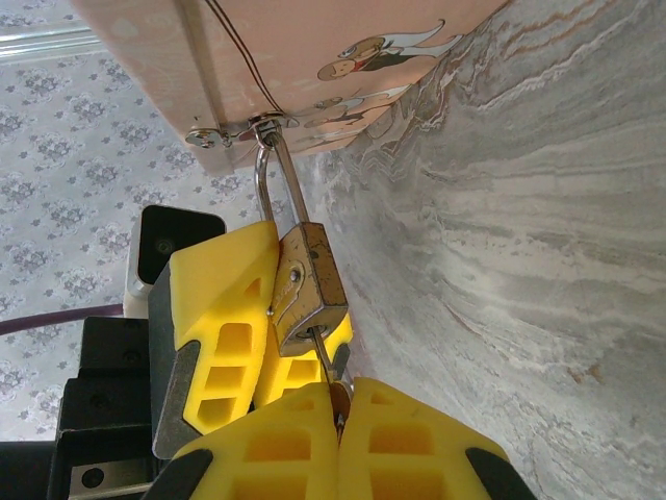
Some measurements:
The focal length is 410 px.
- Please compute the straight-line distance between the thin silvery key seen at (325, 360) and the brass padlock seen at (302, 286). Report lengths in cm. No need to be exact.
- 2 centimetres.
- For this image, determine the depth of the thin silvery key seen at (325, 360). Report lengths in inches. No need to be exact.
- 4 inches.
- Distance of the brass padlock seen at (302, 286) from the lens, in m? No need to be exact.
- 0.10 metres.
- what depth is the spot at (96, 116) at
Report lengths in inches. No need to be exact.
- 27 inches.
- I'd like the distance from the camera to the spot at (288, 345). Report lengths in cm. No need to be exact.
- 11 centimetres.
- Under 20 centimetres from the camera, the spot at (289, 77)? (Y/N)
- Y.
